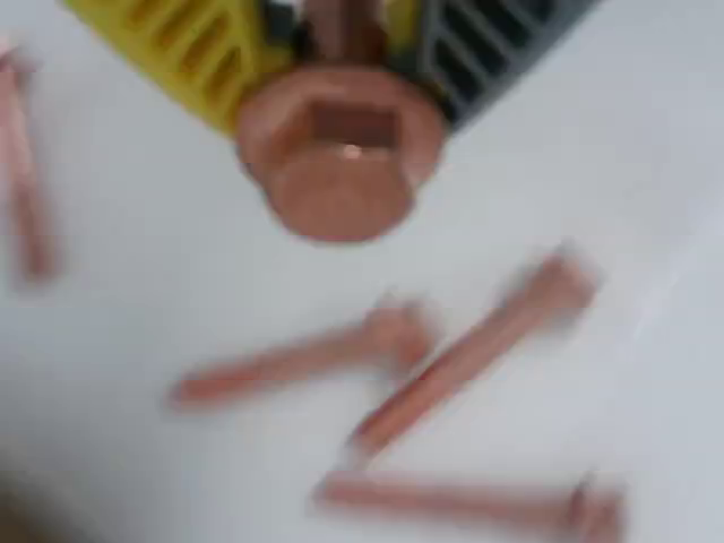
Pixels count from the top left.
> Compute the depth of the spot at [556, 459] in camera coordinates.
It's roughly 285 millimetres from the lens.
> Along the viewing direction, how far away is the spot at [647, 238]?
Around 294 millimetres.
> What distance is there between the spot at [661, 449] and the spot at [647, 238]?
Around 121 millimetres, point to point.
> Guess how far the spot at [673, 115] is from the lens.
Approximately 294 millimetres.
